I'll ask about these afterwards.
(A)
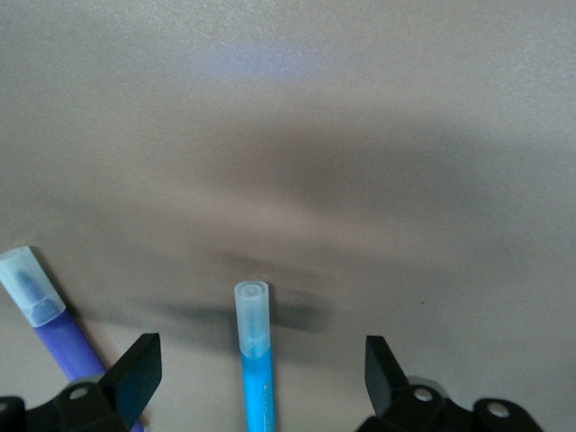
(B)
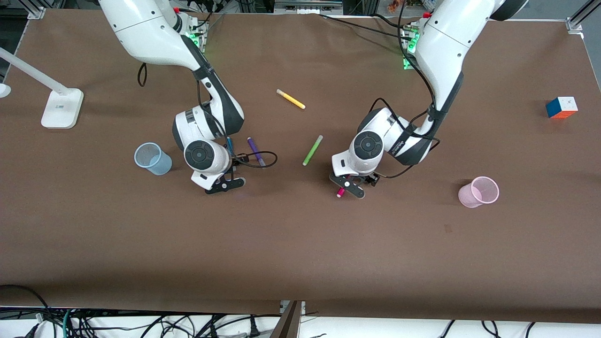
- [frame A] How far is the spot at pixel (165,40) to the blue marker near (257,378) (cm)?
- 15.5 centimetres.
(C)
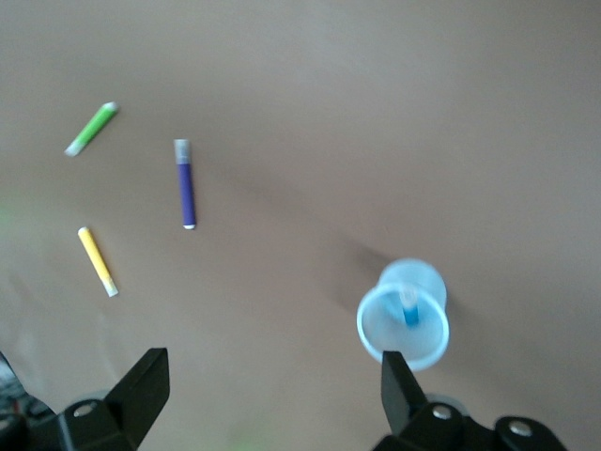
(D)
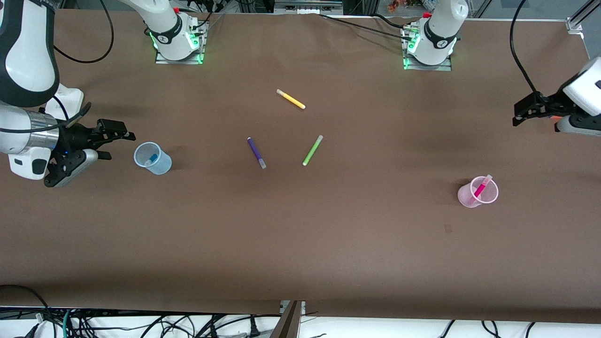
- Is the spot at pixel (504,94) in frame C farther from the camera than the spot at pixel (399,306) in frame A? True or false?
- True.
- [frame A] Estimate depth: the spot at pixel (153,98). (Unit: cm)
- 13.2 centimetres.
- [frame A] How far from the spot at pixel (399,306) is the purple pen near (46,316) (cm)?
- 16.7 centimetres.
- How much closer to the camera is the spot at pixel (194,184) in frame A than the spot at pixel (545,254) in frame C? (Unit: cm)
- 23.8 centimetres.
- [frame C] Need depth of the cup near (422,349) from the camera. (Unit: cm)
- 38.0 centimetres.
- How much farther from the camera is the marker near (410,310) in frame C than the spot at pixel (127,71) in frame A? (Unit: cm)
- 31.1 centimetres.
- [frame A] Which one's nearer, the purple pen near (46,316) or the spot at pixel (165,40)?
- The spot at pixel (165,40).
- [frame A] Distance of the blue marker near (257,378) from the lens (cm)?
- 17.4 centimetres.
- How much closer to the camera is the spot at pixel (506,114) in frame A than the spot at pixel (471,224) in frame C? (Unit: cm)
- 27.4 centimetres.
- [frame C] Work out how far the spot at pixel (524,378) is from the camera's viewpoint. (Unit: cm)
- 41.6 centimetres.
